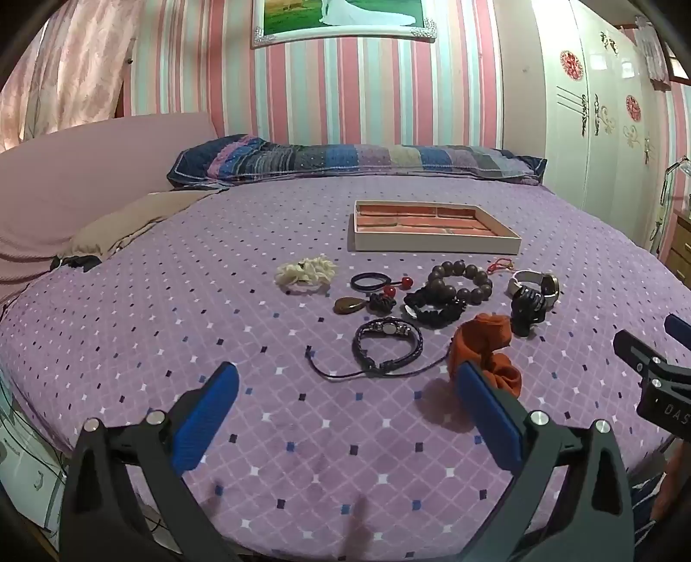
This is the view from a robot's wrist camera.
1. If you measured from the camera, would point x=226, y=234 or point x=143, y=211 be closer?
Point x=226, y=234
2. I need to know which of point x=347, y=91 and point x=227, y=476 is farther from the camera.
Point x=347, y=91
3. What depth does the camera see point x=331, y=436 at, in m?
0.189 metres
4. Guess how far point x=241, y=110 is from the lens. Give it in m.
1.613 metres
